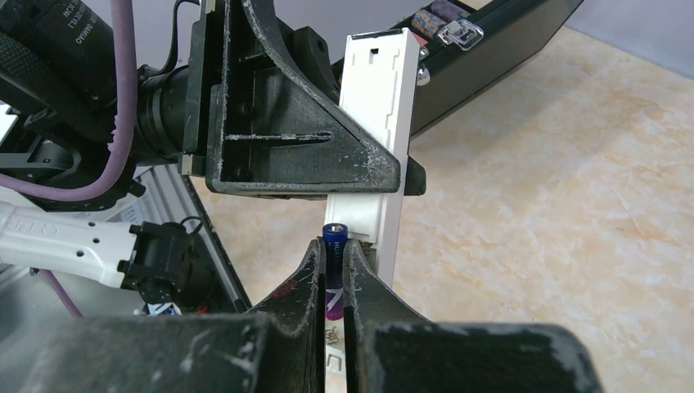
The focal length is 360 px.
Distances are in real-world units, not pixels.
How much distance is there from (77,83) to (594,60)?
68.9 centimetres

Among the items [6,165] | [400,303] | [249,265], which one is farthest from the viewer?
[249,265]

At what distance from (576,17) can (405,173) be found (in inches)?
26.24

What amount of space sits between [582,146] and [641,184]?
8.6cm

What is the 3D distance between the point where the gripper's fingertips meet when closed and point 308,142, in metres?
0.047

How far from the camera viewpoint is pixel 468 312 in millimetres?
426

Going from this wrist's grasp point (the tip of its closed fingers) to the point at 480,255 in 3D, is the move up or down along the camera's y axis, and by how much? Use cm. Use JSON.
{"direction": "down", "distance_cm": 5.2}

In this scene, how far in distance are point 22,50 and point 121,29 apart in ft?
0.208

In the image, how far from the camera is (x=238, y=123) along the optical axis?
0.536 ft

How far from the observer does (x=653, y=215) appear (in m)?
0.430

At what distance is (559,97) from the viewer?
1.808 ft

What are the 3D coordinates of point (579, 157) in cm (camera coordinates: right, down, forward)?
(32.6, -5.8, 49.3)

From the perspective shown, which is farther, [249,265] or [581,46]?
[581,46]

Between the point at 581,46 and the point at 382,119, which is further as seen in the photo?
the point at 581,46

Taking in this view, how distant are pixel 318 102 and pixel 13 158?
0.725 ft

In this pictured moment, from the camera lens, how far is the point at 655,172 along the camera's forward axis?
0.456 meters

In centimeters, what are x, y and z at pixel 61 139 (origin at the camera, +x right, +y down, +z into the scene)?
(-17.4, -3.6, 21.3)

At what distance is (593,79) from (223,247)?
2.116 ft

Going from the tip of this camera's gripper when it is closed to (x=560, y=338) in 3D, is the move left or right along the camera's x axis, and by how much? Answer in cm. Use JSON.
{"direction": "right", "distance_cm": 2.4}

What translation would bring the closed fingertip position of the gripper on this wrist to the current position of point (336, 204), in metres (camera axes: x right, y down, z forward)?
(-0.001, -0.018, 0.007)

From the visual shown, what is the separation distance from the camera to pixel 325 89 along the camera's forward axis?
7.57 inches

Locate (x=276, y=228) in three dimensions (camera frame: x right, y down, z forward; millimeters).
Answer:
(-112, 46, 558)

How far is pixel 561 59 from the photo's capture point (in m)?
0.589

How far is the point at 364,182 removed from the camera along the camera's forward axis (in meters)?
0.141

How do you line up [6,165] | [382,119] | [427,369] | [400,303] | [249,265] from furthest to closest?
[249,265] → [6,165] → [382,119] → [400,303] → [427,369]

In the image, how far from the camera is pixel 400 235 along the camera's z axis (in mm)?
500

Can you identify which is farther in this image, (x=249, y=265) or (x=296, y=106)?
(x=249, y=265)
